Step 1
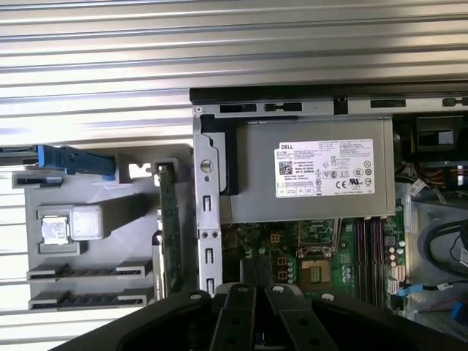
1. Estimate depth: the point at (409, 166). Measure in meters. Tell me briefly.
Estimated at 0.354 m.
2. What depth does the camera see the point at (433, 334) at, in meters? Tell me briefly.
0.080 m from the camera.
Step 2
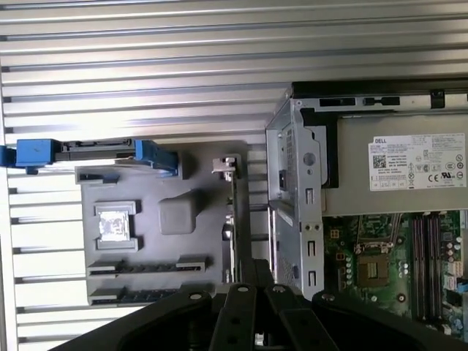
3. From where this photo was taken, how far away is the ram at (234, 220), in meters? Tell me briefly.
Roughly 0.298 m.
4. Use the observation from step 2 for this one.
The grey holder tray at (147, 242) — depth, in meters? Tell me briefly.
Roughly 0.369 m.
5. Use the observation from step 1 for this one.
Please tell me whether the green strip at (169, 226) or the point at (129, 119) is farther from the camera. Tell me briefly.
It's the point at (129, 119).
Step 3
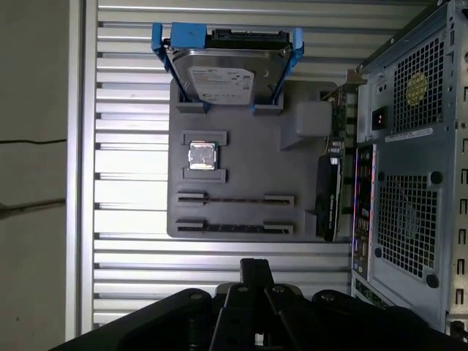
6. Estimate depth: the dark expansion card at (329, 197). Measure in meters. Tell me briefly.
Somewhere near 0.300 m.
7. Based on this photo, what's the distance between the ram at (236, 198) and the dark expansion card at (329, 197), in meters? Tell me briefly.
That's roughly 0.119 m.
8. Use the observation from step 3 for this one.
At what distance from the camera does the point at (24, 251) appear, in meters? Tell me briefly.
1.143 m or so.
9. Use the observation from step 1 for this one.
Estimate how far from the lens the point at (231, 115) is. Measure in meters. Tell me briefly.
Looks like 0.212 m.
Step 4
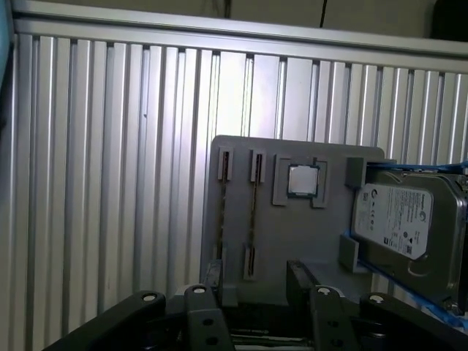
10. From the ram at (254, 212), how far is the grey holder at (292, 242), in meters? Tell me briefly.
It comes to 0.059 m.
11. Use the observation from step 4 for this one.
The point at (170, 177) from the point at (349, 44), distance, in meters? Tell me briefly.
About 0.263 m, straight-line.
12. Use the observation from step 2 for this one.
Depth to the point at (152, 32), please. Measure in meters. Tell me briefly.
The point at (152, 32) sits about 0.375 m away.
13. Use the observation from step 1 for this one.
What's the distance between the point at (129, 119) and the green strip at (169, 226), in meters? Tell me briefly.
Just about 0.159 m.
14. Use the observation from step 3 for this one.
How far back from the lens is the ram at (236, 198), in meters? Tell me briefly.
0.369 m, roughly.
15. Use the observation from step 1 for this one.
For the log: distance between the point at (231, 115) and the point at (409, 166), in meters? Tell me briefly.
That's roughly 0.262 m.
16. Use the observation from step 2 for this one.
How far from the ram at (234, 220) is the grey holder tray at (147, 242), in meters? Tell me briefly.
I get 0.138 m.
